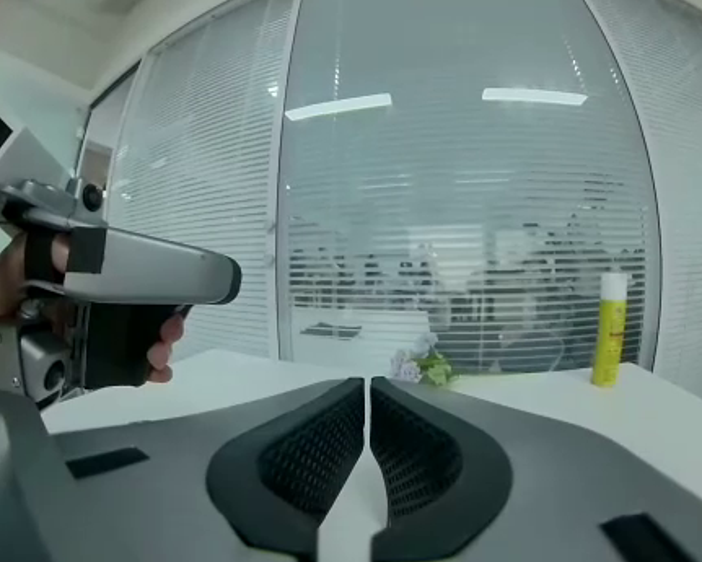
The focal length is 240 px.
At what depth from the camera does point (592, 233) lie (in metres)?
0.429

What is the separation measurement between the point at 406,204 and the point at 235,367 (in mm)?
613

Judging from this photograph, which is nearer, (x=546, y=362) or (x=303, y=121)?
(x=546, y=362)

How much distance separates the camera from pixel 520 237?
0.490 m

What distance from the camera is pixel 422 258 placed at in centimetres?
56.5

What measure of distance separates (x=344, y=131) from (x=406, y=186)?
0.238 m

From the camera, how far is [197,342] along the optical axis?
787mm

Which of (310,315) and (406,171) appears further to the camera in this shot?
(310,315)

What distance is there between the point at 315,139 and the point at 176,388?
0.721m

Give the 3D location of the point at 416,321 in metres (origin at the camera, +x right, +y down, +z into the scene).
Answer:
(0.156, 0.100, 0.581)

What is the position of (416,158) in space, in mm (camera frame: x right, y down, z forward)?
(158, -302, 549)

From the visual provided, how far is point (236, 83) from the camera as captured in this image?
706 millimetres

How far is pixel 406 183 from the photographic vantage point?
1.846ft

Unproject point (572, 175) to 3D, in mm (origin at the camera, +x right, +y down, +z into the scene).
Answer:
(542, -251, 431)

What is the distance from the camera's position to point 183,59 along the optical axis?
814 millimetres

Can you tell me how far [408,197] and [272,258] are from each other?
395mm

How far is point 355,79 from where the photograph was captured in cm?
57.6

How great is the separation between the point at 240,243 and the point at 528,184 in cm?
80.3

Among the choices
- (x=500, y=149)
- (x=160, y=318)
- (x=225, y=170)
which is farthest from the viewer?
(x=225, y=170)

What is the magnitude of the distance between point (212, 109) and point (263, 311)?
768 mm

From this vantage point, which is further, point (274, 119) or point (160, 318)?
point (274, 119)

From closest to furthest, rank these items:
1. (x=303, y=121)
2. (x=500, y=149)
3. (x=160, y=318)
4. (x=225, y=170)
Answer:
1. (x=160, y=318)
2. (x=500, y=149)
3. (x=303, y=121)
4. (x=225, y=170)

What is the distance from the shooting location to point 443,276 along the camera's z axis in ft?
1.816
